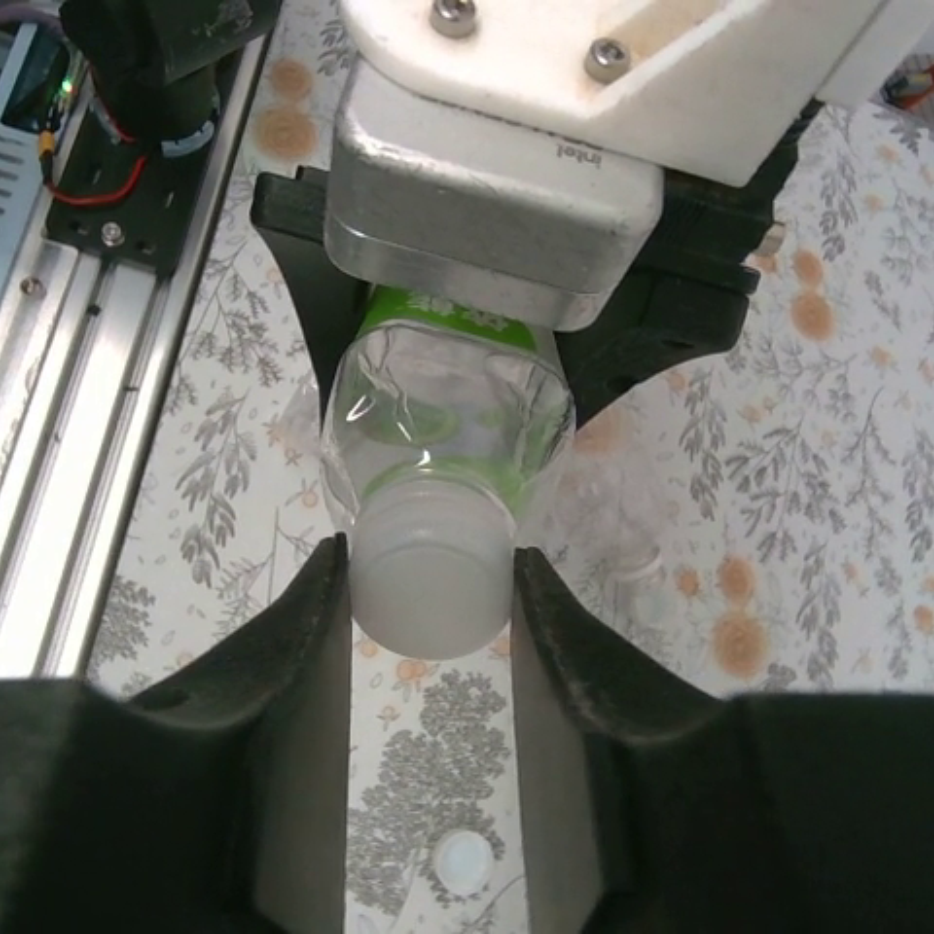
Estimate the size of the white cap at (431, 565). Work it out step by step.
True size: about 3.2 cm
Opposite edges: (431, 479), (431, 658)
Size in the image = 658 - 479 = 179 px
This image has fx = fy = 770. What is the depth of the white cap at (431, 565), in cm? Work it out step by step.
Depth = focal length * true size / size in the image = 770 * 3.2 / 179 = 13.8 cm
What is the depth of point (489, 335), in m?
0.168
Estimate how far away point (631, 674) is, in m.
0.084
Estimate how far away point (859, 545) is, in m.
0.545
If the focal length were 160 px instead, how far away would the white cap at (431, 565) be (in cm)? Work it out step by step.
Depth = focal length * true size / size in the image = 160 * 3.2 / 179 = 2.9 cm
